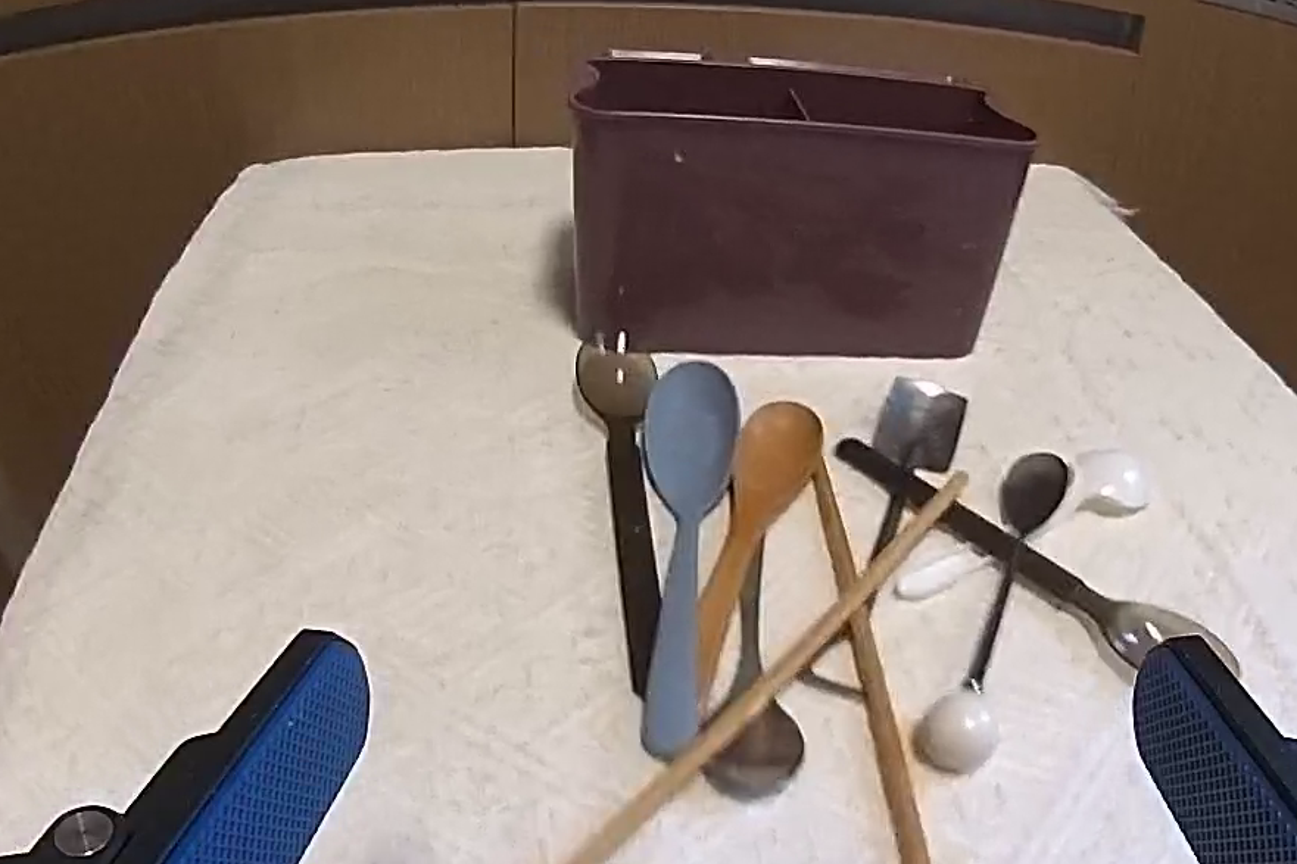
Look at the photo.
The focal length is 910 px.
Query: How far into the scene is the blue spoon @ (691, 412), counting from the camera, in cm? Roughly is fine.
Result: approx. 32 cm
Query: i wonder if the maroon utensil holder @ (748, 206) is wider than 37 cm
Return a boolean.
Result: false
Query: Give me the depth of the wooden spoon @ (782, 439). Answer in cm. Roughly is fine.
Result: approx. 33 cm
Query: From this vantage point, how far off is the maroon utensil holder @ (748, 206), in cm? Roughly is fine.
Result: approx. 34 cm
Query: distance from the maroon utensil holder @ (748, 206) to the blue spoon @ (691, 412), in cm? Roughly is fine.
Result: approx. 8 cm
